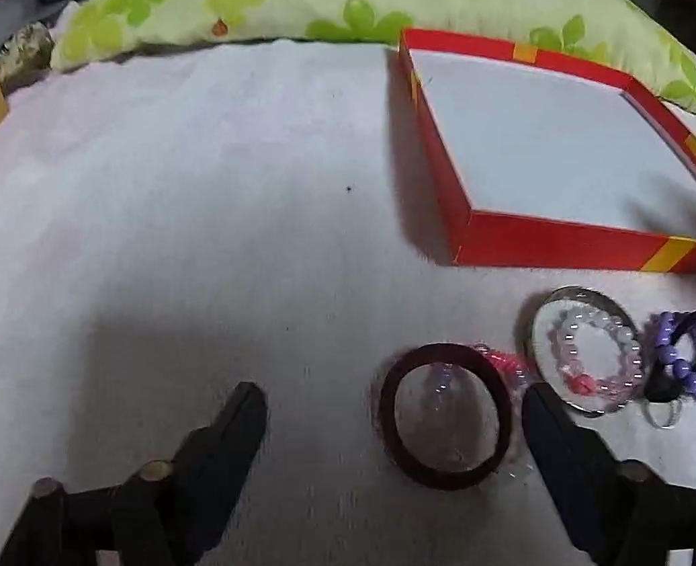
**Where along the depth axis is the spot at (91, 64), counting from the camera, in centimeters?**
approx. 35.0 cm

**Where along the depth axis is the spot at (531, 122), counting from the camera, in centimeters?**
approx. 27.1 cm

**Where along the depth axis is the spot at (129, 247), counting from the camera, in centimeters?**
approx. 18.4 cm

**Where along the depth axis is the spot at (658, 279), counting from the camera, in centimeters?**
approx. 18.5 cm

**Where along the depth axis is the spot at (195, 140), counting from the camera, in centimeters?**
approx. 24.0 cm

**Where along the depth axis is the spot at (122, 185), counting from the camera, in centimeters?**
approx. 21.2 cm

